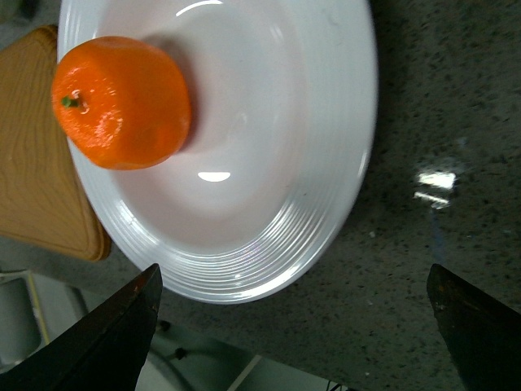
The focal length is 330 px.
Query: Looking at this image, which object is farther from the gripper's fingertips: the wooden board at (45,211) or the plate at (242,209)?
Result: wooden board
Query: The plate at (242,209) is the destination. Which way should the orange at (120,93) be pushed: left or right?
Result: right
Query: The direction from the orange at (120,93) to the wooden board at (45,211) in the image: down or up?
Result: down
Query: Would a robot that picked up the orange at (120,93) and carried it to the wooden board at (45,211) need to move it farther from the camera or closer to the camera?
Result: farther
